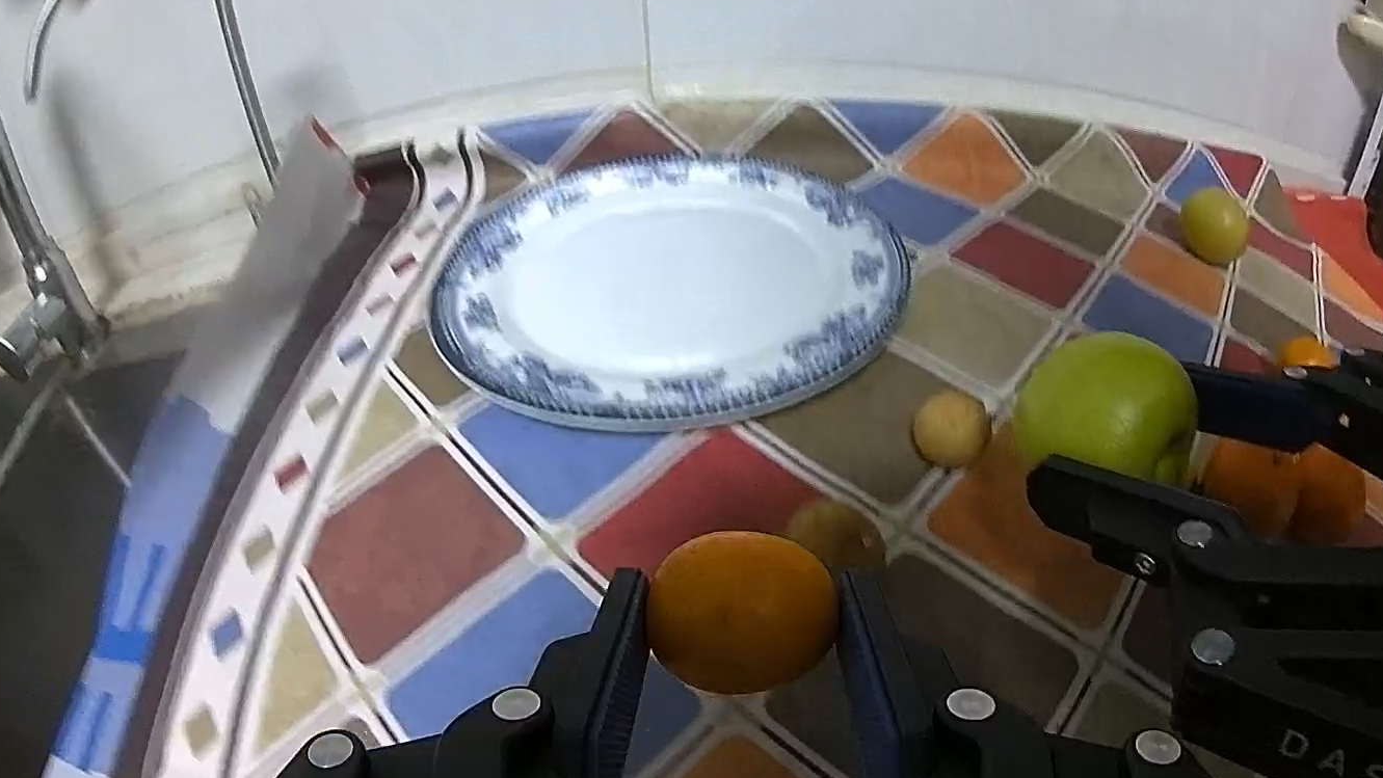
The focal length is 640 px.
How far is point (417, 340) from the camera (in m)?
0.26
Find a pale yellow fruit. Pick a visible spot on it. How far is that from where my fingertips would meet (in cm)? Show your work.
Where the fingertips would meet: pixel (740, 589), depth ~ 13.1 cm
Pale yellow fruit: pixel (954, 427), depth ~ 19.8 cm
Forward = object depth - fingertip depth = 19.8 - 13.1 = 6.7 cm
Right of the fingertips ~ 6.9 cm
Down from the fingertips ~ -3.3 cm
Distance = sqrt(forward**2 + right**2 + down**2) = sqrt(6.7**2 + 6.9**2 + (-3.3)**2) = 10.2 cm
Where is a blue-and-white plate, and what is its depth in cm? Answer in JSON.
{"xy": [647, 291], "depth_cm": 28.1}
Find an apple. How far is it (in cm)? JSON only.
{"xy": [1110, 399], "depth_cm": 13.1}
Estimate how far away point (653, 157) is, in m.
0.36
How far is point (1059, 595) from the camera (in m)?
0.18
